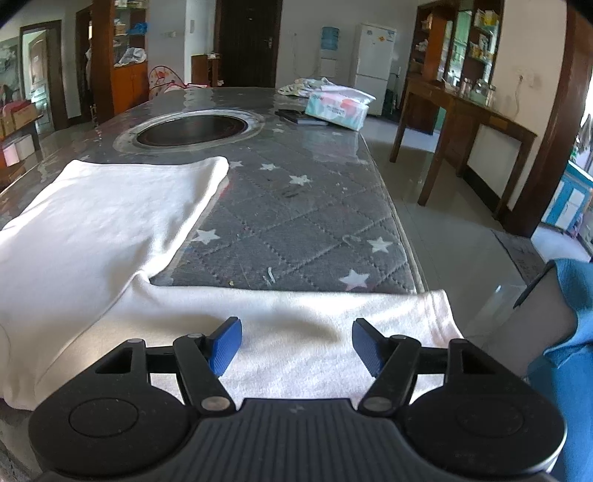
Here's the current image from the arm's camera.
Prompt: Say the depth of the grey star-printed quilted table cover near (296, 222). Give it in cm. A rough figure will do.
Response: The camera is 26 cm from the grey star-printed quilted table cover near (296, 222).

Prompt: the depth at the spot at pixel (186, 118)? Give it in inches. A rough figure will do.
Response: It's 21 in away.

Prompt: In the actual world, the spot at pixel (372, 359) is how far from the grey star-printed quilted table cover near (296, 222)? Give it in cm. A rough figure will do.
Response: I'd say 18 cm.

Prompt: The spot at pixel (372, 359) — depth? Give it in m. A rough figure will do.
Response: That's 0.09 m.

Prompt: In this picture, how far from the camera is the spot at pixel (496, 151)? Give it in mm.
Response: The spot at pixel (496, 151) sits about 1679 mm away.

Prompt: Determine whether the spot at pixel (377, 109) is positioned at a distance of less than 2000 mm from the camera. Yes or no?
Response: No.

